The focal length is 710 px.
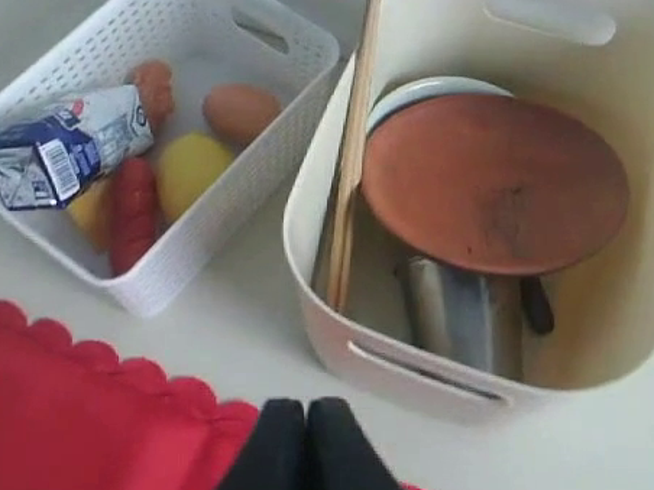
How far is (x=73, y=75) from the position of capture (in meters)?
0.469

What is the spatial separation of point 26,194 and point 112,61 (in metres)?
0.128

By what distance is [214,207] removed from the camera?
0.427 meters

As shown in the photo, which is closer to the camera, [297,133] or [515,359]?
[515,359]

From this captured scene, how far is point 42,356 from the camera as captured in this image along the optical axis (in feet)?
1.476

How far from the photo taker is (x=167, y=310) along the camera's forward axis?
1.535ft

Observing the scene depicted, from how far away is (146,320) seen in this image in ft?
1.526

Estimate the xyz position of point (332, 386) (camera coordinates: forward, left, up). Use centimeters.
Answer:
(44.7, -0.3, -8.9)

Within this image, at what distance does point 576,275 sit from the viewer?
0.463 m

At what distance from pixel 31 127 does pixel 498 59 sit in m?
0.295

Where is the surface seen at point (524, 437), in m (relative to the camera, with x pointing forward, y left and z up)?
(0.434, -0.118, -0.116)

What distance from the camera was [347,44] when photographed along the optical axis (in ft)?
1.755

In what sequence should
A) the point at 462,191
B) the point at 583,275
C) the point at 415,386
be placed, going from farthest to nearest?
the point at 583,275 → the point at 462,191 → the point at 415,386

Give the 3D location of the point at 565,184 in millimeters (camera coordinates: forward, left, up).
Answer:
(409, -134, 34)

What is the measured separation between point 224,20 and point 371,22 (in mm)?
167

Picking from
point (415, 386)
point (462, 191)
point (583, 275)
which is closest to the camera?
point (415, 386)

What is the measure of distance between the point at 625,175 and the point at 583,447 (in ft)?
0.530

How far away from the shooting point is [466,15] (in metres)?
0.452

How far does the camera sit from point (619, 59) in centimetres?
43.2

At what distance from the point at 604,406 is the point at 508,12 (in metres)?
0.249

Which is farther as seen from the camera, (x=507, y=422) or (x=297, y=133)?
(x=297, y=133)

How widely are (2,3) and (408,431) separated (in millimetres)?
470
